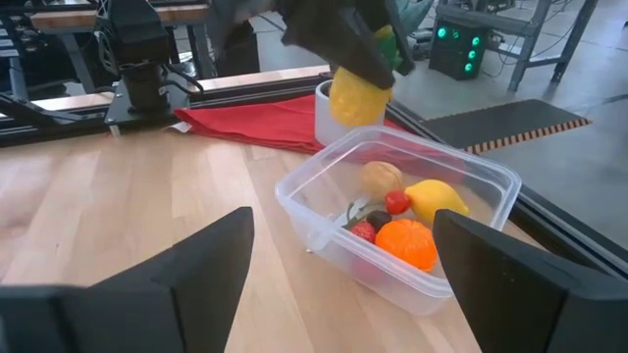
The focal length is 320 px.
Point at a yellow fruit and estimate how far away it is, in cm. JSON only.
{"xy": [433, 195], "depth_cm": 31.3}
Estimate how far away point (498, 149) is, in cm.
200.7
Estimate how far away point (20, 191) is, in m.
0.38
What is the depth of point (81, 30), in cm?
141.2
